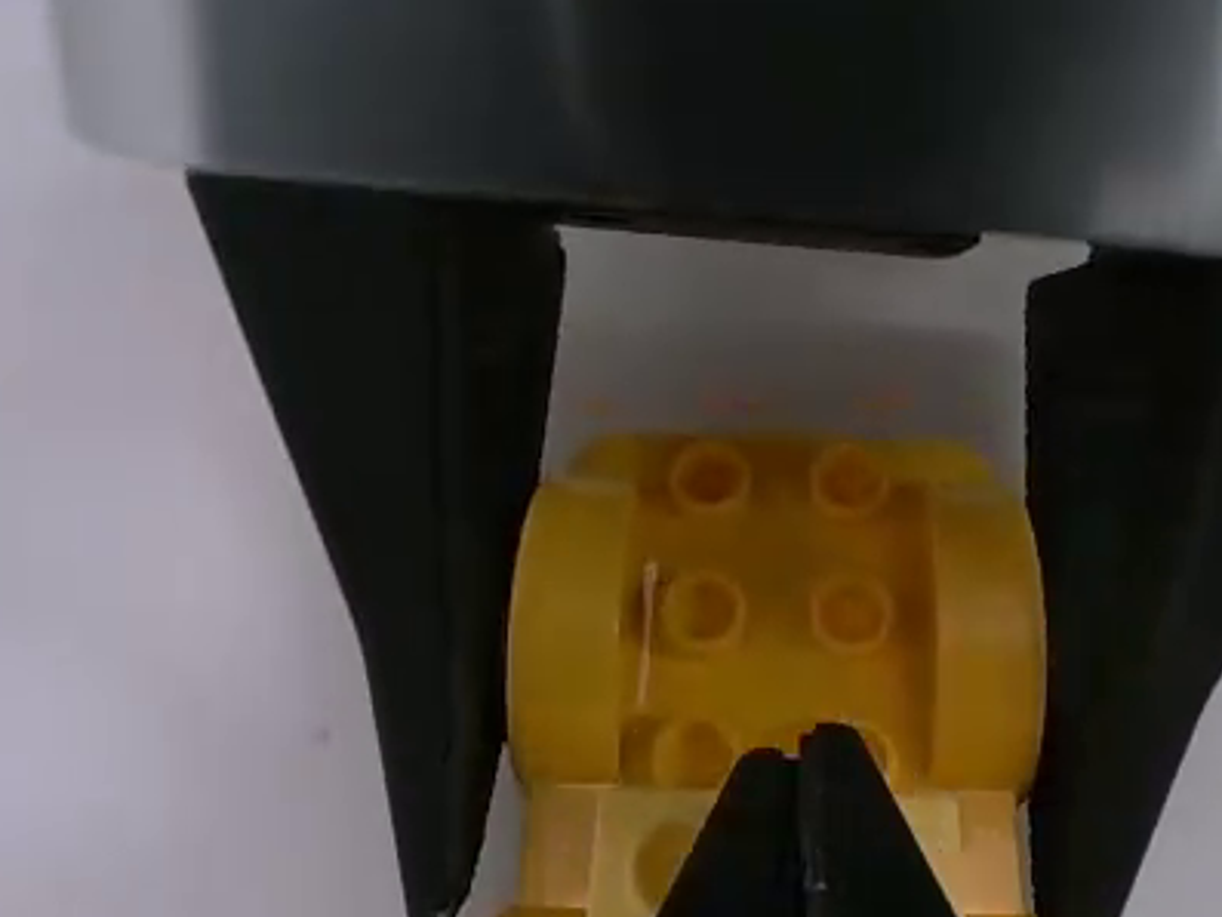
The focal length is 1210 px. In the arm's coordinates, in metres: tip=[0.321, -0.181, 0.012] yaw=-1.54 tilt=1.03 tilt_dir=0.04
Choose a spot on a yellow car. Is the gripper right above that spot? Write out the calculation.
Yellow car: at (771, 610)
Spot straight below the gripper: (809, 913)
Offset right in the image: about -0.003 m
Offset up in the image: about 0.023 m
Image right, in the arm's axes = (cos(yaw), sin(yaw)) = (cos(-1.54), sin(-1.54)) = (0.031, -1.000)
Image up, in the arm's axes = (-sin(yaw), cos(yaw)) = (1.000, 0.031)
Move = offset right * image right + offset up * image up = -0.003 * (0.031, -1.000) + 0.023 * (1.000, 0.031) = (0.023, 0.004) m
Target = tip + move = (0.321, -0.181) + (0.023, 0.004) = (0.344, -0.177) m
Length of the move = sqrt(0.023^2 + 0.004^2) = 0.023 m
Lined up (within 0.02 m)? 0.023 >= 0.02, so no
